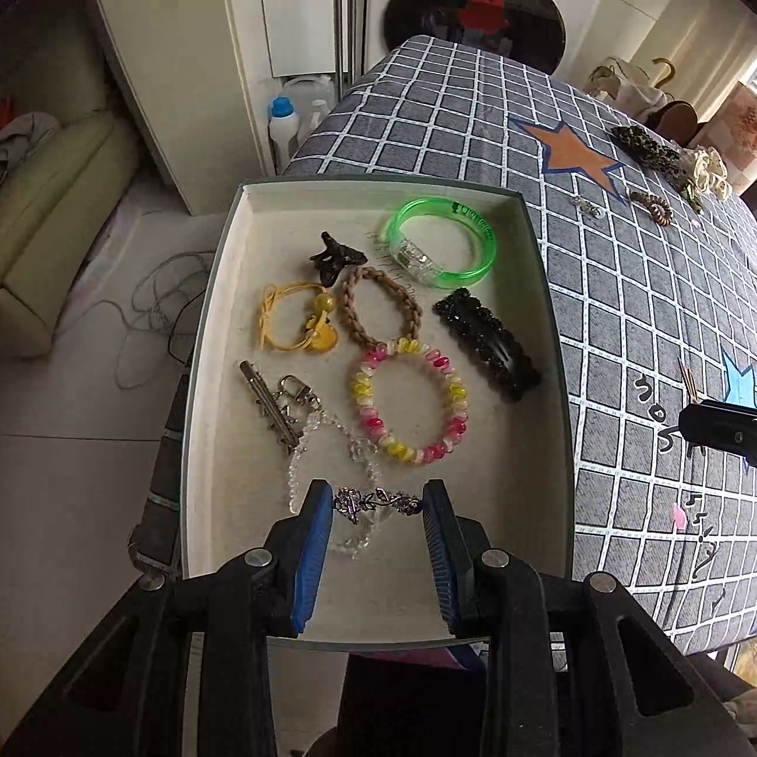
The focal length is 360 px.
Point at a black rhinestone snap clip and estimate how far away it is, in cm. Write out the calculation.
Location: (488, 342)
Opposite edges: (449, 294), (528, 392)
Size in pixels = √((528 − 449)² + (392 − 294)²) = 126 px
Real size ≈ 8.3 cm
Distance = focal length × real size / size in pixels = 360 × 8.3 / 126 = 23.7 cm
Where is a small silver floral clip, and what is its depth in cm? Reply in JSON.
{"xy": [377, 502], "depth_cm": 12.9}
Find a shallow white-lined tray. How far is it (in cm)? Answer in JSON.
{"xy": [538, 282], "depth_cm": 21.7}
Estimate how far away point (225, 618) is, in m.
0.058
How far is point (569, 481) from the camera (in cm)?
18.1
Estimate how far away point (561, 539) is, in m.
0.179
